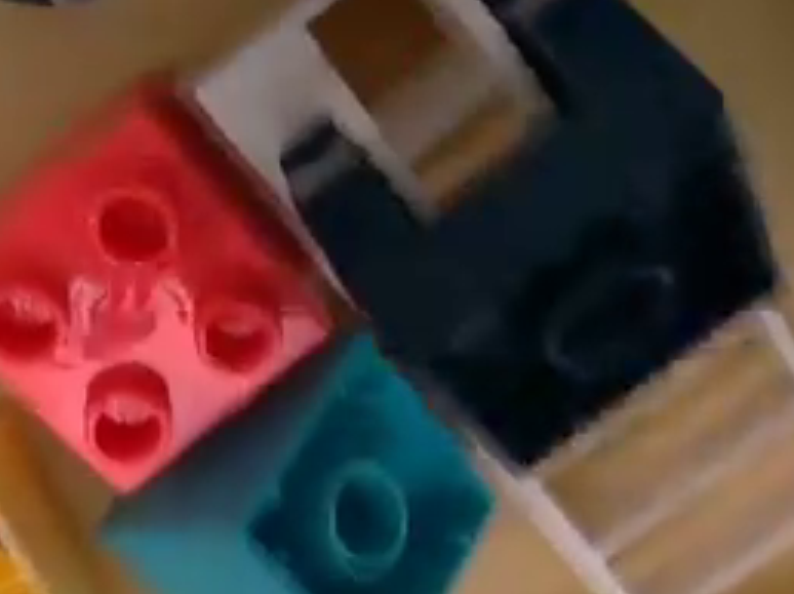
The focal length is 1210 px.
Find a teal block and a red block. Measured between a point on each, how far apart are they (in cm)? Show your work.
Teal block: pixel (312, 537), depth ≈ 14.6 cm
Red block: pixel (127, 290), depth ≈ 13.0 cm
Offset across the image ≈ 3.4 cm
Depth offset = 14.6 - 13.0 = 1.6 cm
Straight-line distance = √(offset across the image² + depth offset²) = √(3.4² + 1.6²) = 3.8 cm
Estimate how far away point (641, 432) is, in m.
0.163
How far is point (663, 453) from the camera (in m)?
0.166
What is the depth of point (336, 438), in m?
0.147
